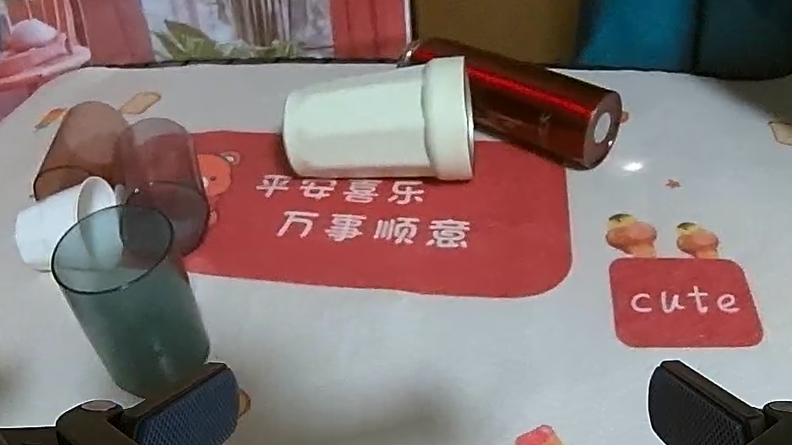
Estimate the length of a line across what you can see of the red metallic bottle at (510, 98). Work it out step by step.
Physical span ≈ 6.6 cm
Endpoints: (497, 137), (523, 61)
Span in the image = √((523 - 497)² + (137 - 61)²) = 80 px
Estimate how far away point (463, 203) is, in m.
0.455
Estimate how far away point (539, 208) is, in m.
0.450
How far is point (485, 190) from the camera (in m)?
0.467
